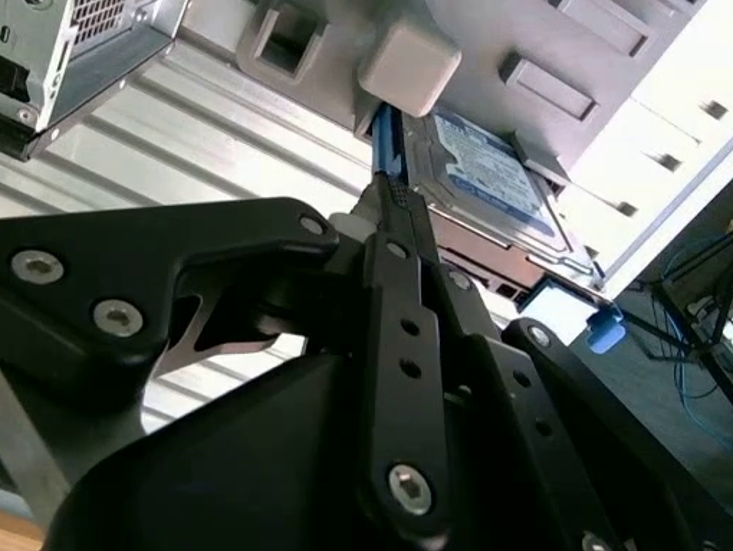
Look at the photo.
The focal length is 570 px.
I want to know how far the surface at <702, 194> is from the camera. 38.2 centimetres
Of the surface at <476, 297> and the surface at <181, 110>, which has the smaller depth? The surface at <476, 297>
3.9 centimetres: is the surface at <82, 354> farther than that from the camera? Yes
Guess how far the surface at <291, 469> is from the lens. 6.9 centimetres
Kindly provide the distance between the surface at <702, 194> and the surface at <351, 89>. 24.5 centimetres
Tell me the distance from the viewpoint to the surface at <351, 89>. 33.8 centimetres
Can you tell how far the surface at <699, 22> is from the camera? 32.0 centimetres
